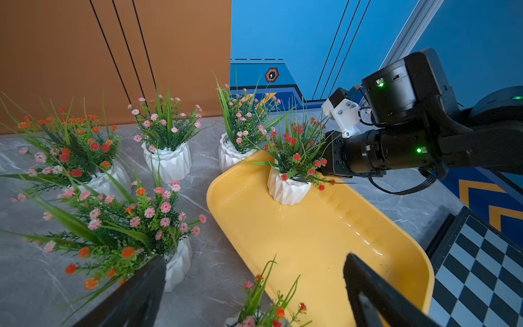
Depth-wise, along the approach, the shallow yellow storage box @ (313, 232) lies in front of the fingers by 21.4 centimetres.
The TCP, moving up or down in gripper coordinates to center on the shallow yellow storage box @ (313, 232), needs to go 20.9 centimetres down.
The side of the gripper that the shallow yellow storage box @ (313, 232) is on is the right.
